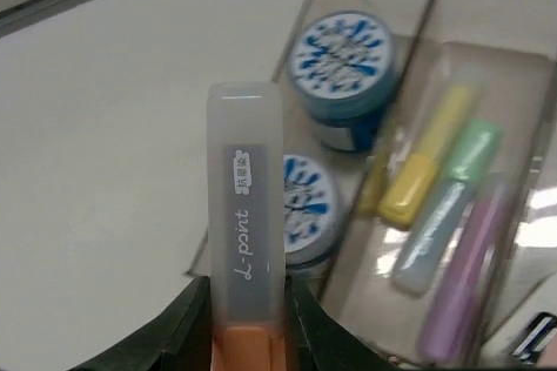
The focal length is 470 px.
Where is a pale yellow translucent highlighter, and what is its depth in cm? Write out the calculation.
Position in the image: (401, 203)
Endpoints: (420, 139), (446, 153)
Size in the image = √((446 - 420)² + (153 - 139)²) = 30 px
Physical size ≈ 1.9 cm
Depth = focal length × physical size / size in the image = 470 × 1.9 / 30 = 29.8 cm
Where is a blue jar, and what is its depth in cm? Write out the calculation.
Position in the image: (341, 62)
Endpoints: (341, 12), (341, 150)
Size in the image = 150 - 12 = 138 px
Physical size ≈ 8.7 cm
Depth = focal length × physical size / size in the image = 470 × 8.7 / 138 = 29.6 cm
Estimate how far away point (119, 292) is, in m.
0.362
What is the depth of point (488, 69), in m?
0.319
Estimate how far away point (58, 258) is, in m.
0.390
